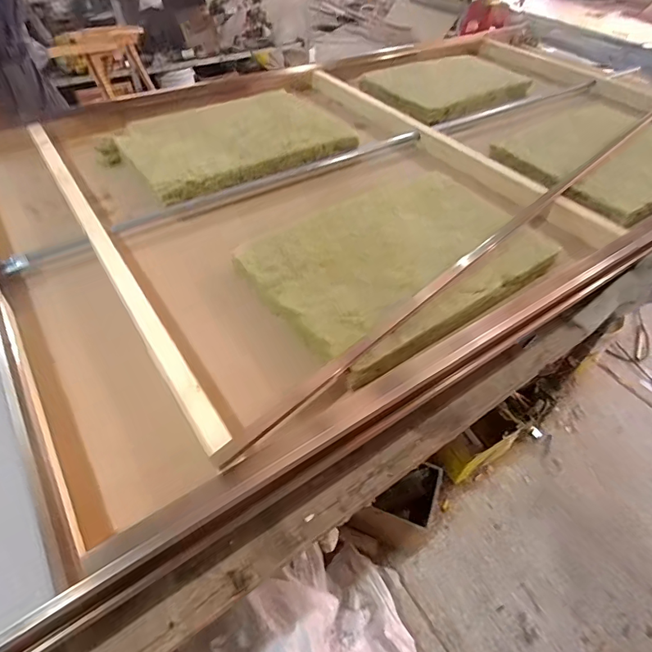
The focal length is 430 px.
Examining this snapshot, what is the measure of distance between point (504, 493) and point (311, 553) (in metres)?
0.710

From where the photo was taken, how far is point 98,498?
0.450 metres

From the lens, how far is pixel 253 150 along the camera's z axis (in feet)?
2.928

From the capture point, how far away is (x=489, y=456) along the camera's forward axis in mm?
1330

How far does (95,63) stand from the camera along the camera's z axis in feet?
7.643

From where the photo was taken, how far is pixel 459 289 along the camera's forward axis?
60.1 cm

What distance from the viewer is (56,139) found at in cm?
102.2

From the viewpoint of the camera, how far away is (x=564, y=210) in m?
0.793

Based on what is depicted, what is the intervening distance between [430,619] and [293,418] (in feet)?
3.326

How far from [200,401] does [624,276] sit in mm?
731

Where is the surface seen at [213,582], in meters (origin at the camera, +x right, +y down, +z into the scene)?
(-0.122, 0.278, 0.469)

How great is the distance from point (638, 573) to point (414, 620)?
69.9 cm

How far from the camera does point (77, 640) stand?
43.0 cm

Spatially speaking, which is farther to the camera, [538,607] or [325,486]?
[538,607]

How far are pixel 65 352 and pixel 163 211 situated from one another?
333 millimetres

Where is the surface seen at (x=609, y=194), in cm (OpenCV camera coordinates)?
(63.6, -29.5, 96.9)

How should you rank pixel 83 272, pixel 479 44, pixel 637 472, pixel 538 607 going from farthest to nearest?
pixel 479 44
pixel 637 472
pixel 538 607
pixel 83 272

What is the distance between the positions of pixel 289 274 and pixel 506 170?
545mm

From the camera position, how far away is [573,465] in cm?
151.6

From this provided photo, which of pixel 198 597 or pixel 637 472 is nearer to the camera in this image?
pixel 198 597

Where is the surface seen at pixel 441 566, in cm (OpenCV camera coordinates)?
(34.1, 71.0, 127.4)

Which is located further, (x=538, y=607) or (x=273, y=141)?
(x=538, y=607)

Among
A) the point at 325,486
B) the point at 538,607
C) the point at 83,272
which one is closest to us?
the point at 325,486
